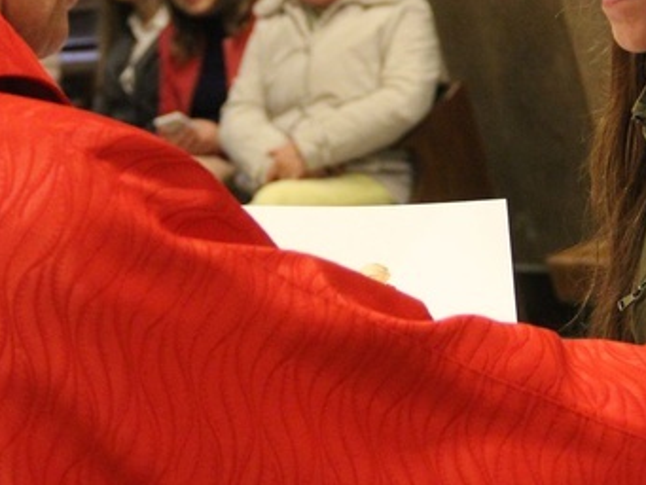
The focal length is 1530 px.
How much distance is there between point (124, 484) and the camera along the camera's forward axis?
3.77 ft

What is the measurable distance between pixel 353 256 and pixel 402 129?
7.90 ft

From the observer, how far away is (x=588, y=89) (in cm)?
416

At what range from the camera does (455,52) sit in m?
4.62

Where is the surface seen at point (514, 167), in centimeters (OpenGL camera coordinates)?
(57, 22, -451)

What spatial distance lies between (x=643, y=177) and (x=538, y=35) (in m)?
2.75

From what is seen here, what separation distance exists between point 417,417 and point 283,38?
3.19 m

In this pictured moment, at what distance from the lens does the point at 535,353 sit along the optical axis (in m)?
1.24

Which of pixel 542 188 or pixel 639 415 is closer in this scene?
pixel 639 415

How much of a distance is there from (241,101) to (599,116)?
8.70 ft

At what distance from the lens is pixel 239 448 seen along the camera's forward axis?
1156mm

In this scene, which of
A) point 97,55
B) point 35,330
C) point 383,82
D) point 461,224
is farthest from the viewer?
point 97,55

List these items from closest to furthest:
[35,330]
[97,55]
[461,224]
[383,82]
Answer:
[35,330], [461,224], [383,82], [97,55]

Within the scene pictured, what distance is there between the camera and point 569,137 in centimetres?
434

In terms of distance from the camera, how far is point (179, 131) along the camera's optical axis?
14.1ft

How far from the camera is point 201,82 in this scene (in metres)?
4.53

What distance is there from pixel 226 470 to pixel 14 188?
262 mm

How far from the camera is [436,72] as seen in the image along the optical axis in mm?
4083

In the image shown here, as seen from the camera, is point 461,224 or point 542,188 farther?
point 542,188

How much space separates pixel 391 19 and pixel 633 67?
8.19 feet

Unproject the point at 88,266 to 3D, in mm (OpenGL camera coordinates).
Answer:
(-171, -17, -1130)

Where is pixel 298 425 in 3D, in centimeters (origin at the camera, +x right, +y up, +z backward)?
(-2, -14, -117)

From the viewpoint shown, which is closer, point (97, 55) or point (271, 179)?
point (271, 179)
